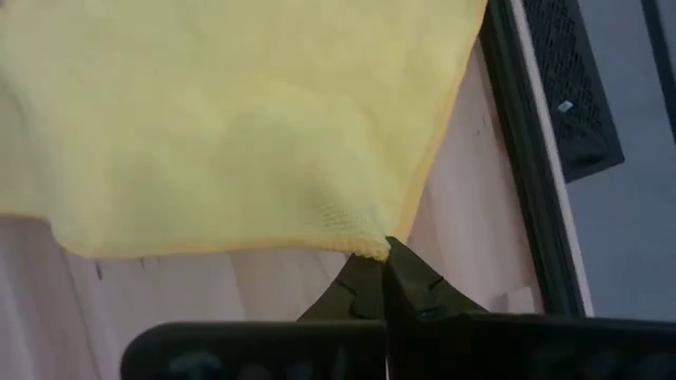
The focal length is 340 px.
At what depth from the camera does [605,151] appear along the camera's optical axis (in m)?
0.60

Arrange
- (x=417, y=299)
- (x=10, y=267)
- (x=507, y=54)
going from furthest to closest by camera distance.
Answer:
(x=507, y=54) > (x=10, y=267) > (x=417, y=299)

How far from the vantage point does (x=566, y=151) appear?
592 mm

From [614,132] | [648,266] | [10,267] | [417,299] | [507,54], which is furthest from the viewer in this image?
[648,266]

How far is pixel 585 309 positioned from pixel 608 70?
1.44 meters

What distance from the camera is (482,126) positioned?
0.892ft

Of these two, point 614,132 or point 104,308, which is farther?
point 614,132

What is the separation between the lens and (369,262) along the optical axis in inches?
3.38

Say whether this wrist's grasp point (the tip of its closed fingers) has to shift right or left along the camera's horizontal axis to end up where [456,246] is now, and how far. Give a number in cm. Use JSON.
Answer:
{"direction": "right", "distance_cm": 8.0}

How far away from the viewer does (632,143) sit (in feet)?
4.28

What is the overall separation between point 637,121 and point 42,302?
1.77 m

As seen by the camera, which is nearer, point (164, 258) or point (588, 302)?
point (164, 258)

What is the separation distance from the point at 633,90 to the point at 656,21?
30.1 centimetres

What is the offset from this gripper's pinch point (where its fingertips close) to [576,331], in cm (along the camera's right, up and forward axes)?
(1.4, 0.4, -7.4)

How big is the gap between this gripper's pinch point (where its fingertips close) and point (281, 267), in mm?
147

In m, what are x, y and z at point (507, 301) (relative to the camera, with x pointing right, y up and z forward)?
(0.134, -0.088, 0.273)

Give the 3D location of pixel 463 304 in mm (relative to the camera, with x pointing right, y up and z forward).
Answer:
(23, -21, 64)

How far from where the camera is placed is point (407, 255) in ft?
0.29

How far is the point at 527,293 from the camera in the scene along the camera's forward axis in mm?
276

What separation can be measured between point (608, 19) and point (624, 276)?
98.1cm

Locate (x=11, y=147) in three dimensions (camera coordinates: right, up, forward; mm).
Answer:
(-209, 28, 216)

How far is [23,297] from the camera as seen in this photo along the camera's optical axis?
0.21m

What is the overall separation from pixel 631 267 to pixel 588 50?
1.09m

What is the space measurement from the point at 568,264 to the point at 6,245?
1.280ft

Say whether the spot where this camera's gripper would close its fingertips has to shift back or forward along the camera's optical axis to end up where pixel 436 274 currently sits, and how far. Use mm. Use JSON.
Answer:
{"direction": "back", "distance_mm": 31}

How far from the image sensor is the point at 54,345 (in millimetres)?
215

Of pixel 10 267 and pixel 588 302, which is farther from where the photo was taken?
pixel 588 302
